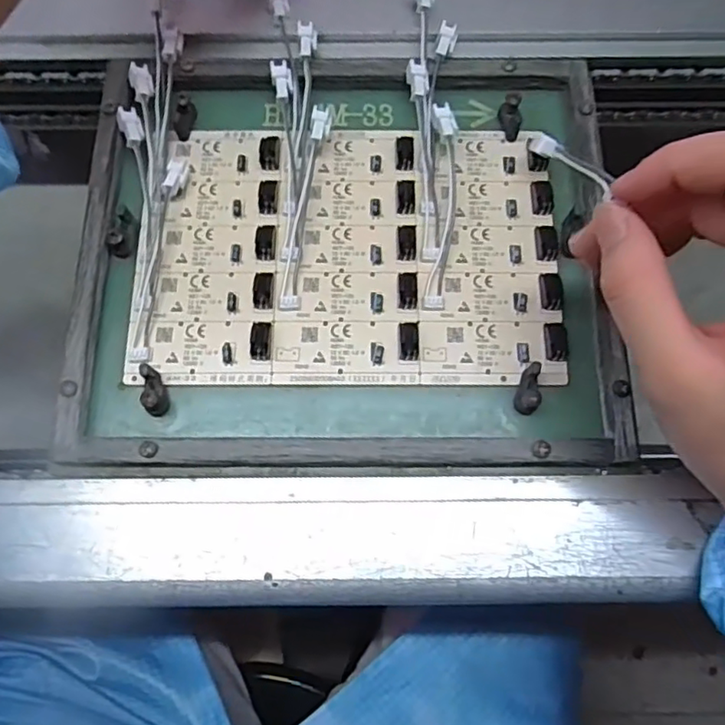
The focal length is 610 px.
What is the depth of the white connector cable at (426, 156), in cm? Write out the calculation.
Opposite edges: (416, 60), (434, 260)
Physical span ≈ 9.5 cm
Apparent span = √((434 - 416)² + (260 - 60)²) = 201 px
Distance from the camera = focal length × physical span / apparent span = 610 × 9.5 / 201 = 28.8 cm
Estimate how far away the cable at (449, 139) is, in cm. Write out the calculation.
Opposite edges: (446, 102), (437, 310)
Physical span ≈ 9.7 cm
Apparent span = √((446 - 437)² + (310 - 102)²) = 208 px
Distance from the camera = focal length × physical span / apparent span = 610 × 9.7 / 208 = 28.4 cm
